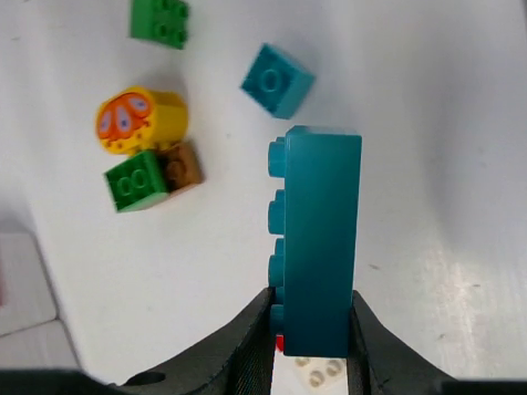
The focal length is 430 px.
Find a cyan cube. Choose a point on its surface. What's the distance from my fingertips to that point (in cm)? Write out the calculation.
Where the fingertips would meet: at (311, 298), depth ~ 14.9 cm
Cyan cube: at (277, 80), depth ~ 26.0 cm
Ahead = object depth - fingertip depth = 26.0 - 14.9 = 11.1 cm
Right of the fingertips ~ -2.5 cm
Down from the fingertips ~ -11.8 cm
Total distance = sqrt(ahead**2 + right**2 + down**2) = sqrt(11.1**2 + (-2.5)**2 + (-11.8)**2) = 16.4 cm
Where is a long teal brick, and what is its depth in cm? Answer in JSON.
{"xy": [319, 222], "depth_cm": 11.3}
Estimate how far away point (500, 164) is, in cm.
23.1
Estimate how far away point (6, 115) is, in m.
0.413
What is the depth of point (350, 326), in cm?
11.8
